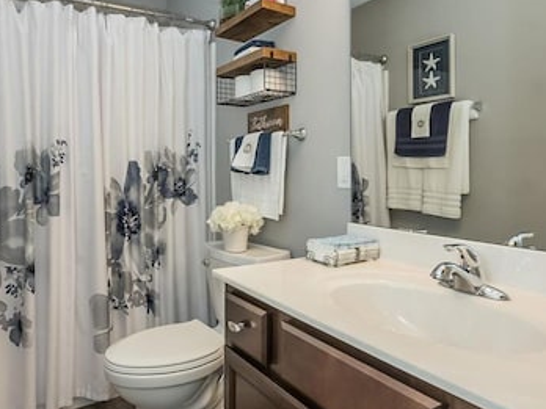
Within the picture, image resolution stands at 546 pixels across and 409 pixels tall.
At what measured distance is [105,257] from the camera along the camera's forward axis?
1.88m

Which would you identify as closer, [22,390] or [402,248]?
[402,248]

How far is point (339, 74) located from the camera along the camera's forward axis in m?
1.50

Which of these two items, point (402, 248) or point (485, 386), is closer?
point (485, 386)

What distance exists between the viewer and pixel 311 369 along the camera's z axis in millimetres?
885

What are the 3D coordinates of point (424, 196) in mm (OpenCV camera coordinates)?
(449, -31, 1296)

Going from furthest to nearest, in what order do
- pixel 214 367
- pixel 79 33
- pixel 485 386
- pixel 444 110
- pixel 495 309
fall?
pixel 79 33 → pixel 214 367 → pixel 444 110 → pixel 495 309 → pixel 485 386

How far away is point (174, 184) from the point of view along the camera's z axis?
6.91 ft

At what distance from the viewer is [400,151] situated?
1355mm

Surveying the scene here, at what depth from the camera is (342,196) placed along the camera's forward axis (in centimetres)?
152

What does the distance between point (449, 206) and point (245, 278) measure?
0.63 m

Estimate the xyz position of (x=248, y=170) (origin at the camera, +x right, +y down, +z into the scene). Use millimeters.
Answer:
(-125, -162, 1776)

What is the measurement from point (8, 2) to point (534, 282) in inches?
85.1

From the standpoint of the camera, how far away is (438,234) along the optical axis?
1246mm

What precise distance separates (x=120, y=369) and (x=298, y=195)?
3.16 ft

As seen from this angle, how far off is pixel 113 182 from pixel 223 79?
0.79 meters

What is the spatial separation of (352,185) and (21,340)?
1583mm

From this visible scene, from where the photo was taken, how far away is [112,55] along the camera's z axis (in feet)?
6.10

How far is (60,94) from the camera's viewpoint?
5.59 ft

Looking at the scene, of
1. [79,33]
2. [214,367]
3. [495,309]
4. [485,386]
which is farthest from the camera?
[79,33]

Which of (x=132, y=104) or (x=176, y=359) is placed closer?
(x=176, y=359)

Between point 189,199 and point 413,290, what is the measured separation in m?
1.37

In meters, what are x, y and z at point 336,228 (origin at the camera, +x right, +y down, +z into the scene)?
(0.22, 0.08, 1.55)
